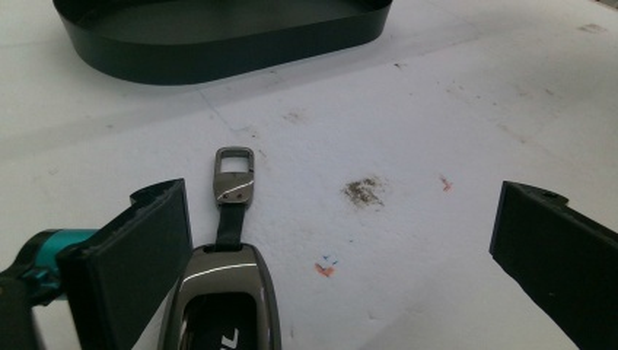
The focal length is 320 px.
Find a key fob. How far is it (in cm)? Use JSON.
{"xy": [222, 317], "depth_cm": 11.9}
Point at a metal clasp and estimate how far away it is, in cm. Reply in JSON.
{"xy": [232, 184], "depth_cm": 16.5}
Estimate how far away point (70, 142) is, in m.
0.179
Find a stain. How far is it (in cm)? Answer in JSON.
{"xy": [359, 190], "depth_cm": 18.5}
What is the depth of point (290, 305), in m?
0.137
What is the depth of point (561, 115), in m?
0.272
